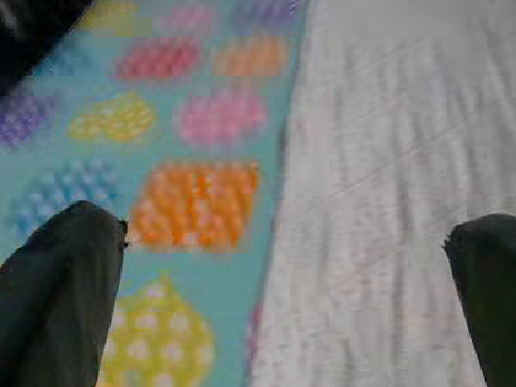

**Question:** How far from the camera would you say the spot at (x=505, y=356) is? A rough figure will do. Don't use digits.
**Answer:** eight centimetres

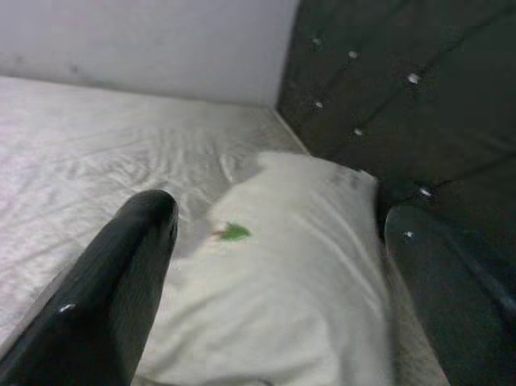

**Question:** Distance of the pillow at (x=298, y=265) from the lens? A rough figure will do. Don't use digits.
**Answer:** forty-two centimetres

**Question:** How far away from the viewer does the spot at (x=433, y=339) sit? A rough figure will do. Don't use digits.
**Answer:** eight centimetres

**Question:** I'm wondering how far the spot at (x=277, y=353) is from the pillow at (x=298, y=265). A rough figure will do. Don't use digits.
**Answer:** eleven centimetres

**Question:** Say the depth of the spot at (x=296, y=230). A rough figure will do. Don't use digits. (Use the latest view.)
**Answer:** forty-seven centimetres

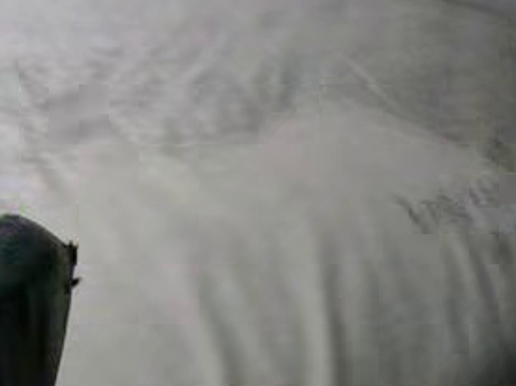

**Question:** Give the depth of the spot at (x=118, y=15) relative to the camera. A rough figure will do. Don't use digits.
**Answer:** one hundred two centimetres

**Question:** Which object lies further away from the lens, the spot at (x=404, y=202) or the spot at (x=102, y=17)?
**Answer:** the spot at (x=102, y=17)

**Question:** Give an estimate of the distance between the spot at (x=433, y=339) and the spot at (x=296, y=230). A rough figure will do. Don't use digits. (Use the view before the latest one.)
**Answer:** thirty-nine centimetres

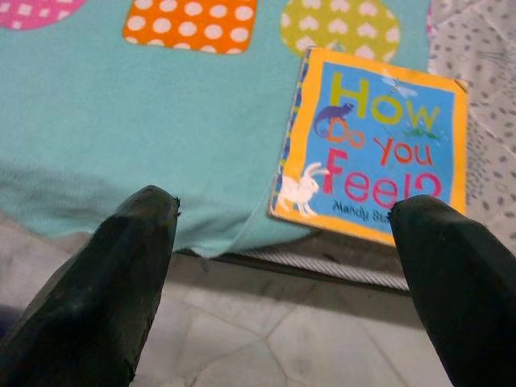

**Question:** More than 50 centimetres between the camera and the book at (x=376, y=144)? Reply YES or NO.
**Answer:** NO

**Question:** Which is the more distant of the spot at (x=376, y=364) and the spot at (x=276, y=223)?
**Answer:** the spot at (x=376, y=364)

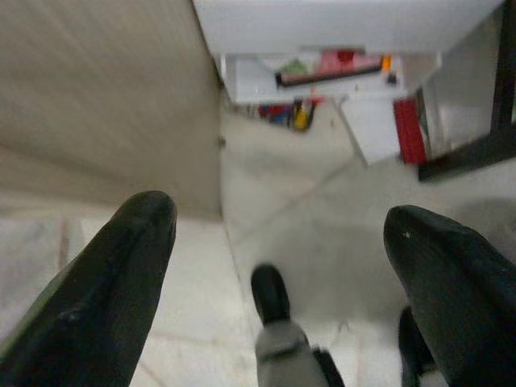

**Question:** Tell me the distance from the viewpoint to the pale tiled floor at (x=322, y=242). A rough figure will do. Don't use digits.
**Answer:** sixty-nine centimetres

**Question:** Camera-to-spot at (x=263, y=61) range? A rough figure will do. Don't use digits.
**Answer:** sixty-four centimetres

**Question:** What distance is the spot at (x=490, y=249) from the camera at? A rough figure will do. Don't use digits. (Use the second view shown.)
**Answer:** seven centimetres

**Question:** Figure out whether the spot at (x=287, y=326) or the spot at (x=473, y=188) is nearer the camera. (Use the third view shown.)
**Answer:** the spot at (x=287, y=326)

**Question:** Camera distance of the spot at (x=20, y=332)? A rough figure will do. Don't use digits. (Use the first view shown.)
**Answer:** six centimetres

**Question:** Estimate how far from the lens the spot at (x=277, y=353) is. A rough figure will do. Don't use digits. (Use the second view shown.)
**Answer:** thirty-five centimetres

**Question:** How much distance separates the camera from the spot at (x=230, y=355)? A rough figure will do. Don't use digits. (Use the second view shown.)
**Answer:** thirty-five centimetres

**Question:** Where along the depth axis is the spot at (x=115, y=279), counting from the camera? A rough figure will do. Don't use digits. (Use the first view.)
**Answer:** ten centimetres

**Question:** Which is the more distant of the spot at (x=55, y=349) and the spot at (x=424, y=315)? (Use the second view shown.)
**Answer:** the spot at (x=424, y=315)

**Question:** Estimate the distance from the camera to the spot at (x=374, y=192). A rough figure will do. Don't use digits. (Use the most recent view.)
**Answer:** sixty-nine centimetres

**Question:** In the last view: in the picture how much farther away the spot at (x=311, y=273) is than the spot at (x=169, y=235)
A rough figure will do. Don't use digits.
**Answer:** fifty-eight centimetres

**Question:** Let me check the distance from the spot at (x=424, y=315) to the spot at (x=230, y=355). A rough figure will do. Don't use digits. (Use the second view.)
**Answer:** thirty-two centimetres

